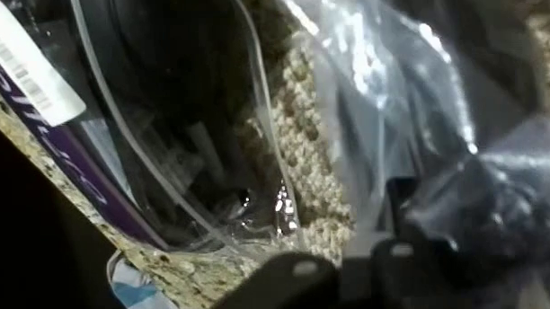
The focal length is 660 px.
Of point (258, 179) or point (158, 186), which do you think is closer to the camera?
point (158, 186)

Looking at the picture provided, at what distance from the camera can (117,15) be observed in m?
0.257

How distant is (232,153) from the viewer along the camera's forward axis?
1.114ft

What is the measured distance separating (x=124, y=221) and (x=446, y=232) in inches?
9.27

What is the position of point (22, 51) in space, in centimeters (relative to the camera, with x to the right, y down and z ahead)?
(-9.6, -3.9, 26.8)

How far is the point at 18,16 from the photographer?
0.263 m

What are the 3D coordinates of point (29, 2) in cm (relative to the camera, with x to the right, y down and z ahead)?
(-9.0, -5.7, 26.1)

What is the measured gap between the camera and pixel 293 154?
333 millimetres

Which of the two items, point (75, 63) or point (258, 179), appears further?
point (258, 179)

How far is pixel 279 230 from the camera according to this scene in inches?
14.26

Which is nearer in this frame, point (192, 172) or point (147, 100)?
point (147, 100)

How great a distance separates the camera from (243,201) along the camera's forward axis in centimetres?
33.9

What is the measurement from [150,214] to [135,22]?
0.302ft

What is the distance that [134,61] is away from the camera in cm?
26.7

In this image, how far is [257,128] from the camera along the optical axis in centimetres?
33.1

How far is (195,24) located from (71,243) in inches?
94.35
